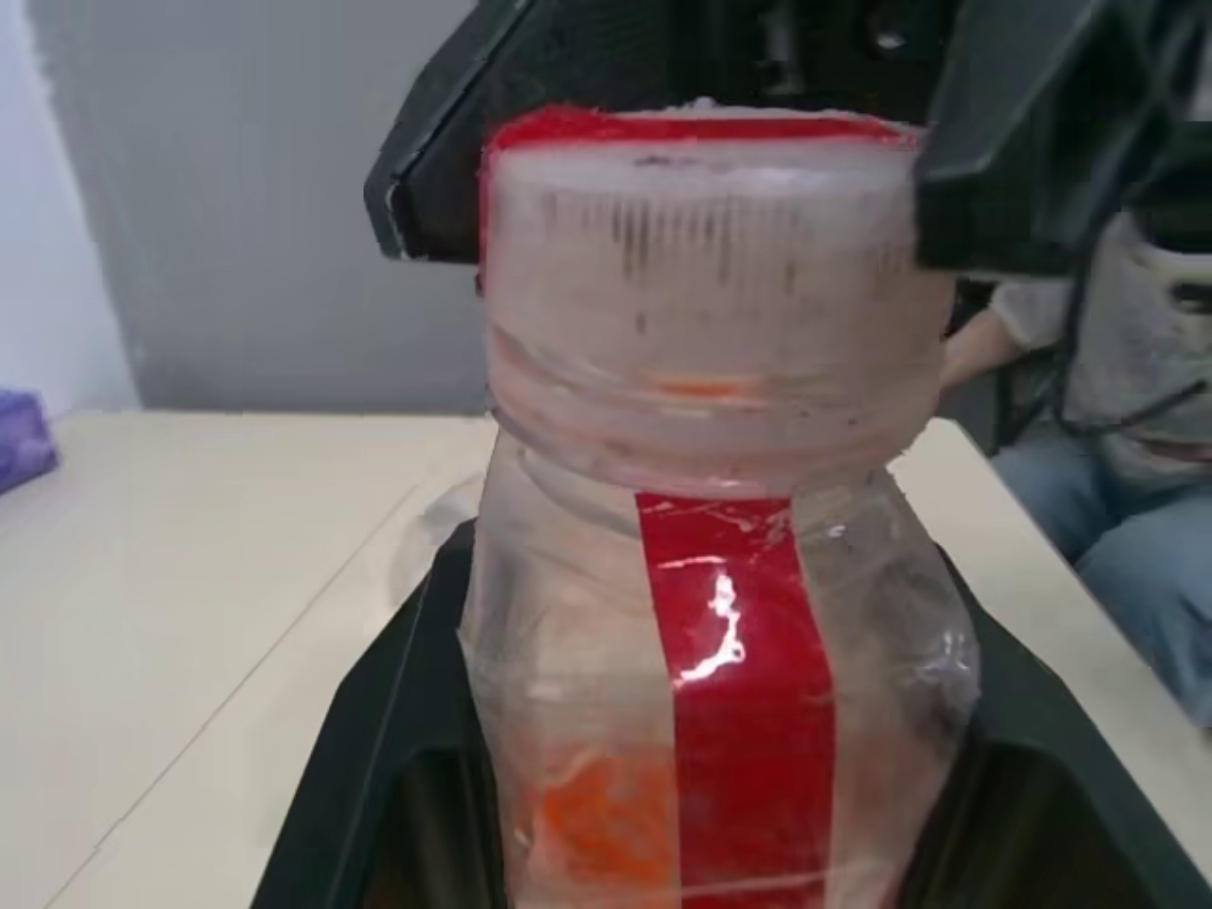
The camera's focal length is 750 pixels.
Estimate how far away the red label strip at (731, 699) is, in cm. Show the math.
Physical size ≈ 1.2 cm
Edge pixels: (675, 706), (831, 688)
Size in pixels = √((831 - 675)² + (706 - 688)²) = 157 px
Distance = focal length · physical size / size in pixels = 750 · 1.2 / 157 = 5.7 cm
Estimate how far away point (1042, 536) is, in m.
0.497
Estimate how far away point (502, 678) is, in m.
0.060
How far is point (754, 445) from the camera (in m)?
0.057
